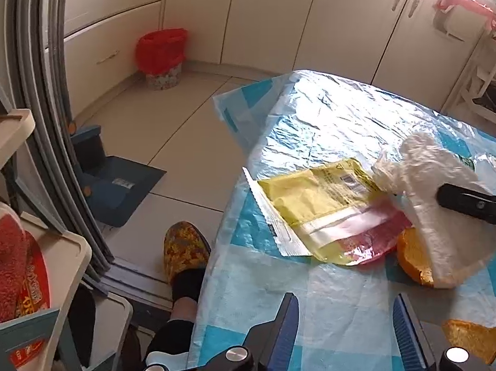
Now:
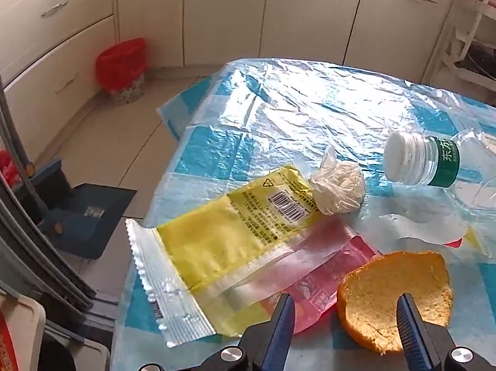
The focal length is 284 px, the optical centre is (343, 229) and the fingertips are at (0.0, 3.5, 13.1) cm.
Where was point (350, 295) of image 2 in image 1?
[408, 240]
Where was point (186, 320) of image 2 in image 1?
[290, 242]
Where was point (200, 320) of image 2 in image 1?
[300, 244]
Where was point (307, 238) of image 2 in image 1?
[369, 207]
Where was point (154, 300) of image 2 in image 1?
[271, 223]
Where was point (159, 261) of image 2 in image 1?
[266, 202]
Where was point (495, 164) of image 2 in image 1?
out of view
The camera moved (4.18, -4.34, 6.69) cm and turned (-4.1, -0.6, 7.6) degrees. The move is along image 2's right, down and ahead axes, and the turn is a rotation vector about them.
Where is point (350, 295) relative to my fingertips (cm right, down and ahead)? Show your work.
In image 1: (408, 240)
Lens distortion: small
Corrected for the turn = (408, 240) rotated by (4.1, 0.6, -7.6) degrees = (411, 211)
Disparity in y = 211 - 295 = -84 px
Pixels from centre = 211 - 229 = -18 px
Depth = (focal length * move down - pixels from centre * move ahead) / disparity = (284 * (-4.34) - (-18) * 6.69) / (-84) = (-1232.56 - (-120.42)) / (-84) = -1112.14 / (-84) = 13.2 cm
Right of the camera = (x - centre x) * depth / focal length = (350 - 343) * 13.2 / 284 = 0.3 cm
Down from the camera = (y - centre y) * depth / focal length = (295 - 229) * 13.2 / 284 = 3.1 cm
Offset = (right, down, depth) - fingertips = (0.3, 3.1, 13.2) - (0.0, 3.5, 13.1) = (0.3, -0.4, 0.1) cm
Would closing now pinch that exact spot? yes
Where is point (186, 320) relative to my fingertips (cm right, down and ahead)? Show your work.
In image 1: (290, 242)
Lens distortion: too large to triangulate
Estimated depth: about 11.2 cm
Right of the camera: about -7.3 cm
Down from the camera: about 4.2 cm
Offset = (right, down, depth) - fingertips = (-7.3, 4.2, 11.2) - (0.0, 3.5, 13.1) = (-7.3, 0.7, -1.9) cm
Would closing now pinch that exact spot? no
